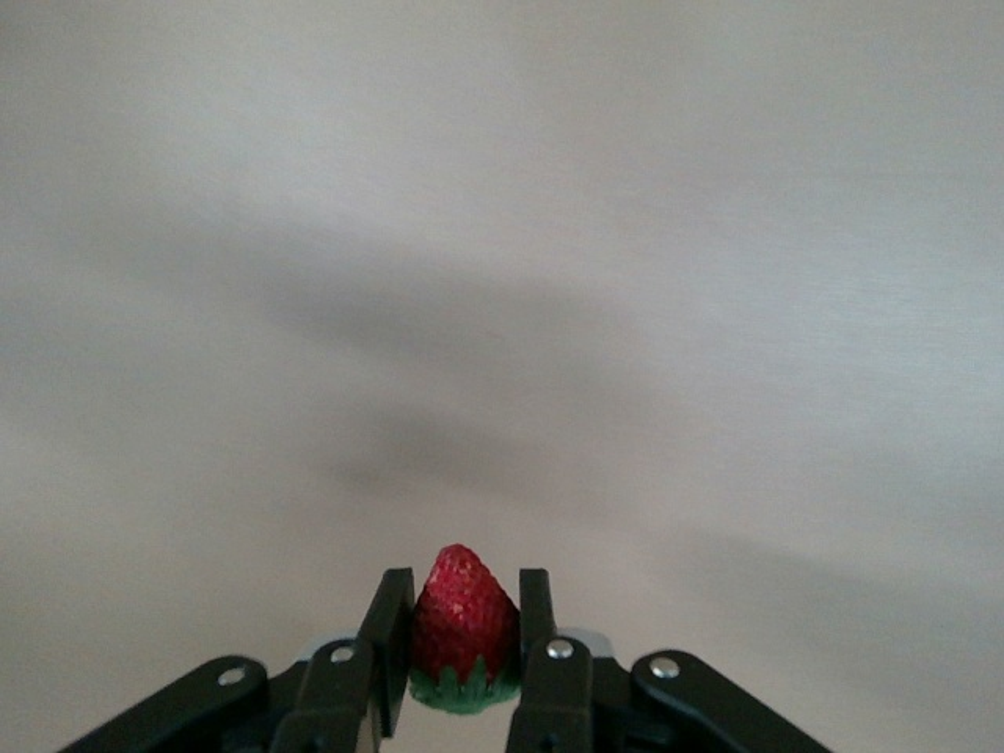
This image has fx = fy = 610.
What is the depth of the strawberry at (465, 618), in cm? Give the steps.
Real size ≈ 3.6 cm
Opposite edges: (465, 548), (465, 712)
Size in pixels = 712 - 548 = 164 px
Distance from the camera = focal length * real size / size in pixels = 610 * 3.6 / 164 = 13.4 cm
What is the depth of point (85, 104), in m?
0.310
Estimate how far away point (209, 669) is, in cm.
10.9
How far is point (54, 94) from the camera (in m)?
0.313
